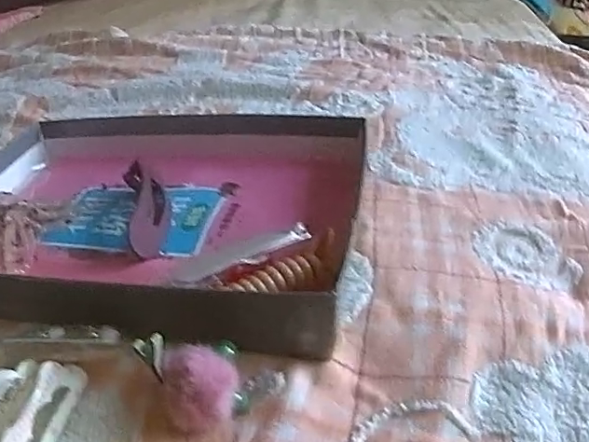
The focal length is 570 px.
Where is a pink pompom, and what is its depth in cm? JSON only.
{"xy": [200, 380], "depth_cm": 25.6}
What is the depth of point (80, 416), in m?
0.286
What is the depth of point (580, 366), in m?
0.260
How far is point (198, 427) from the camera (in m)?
0.264
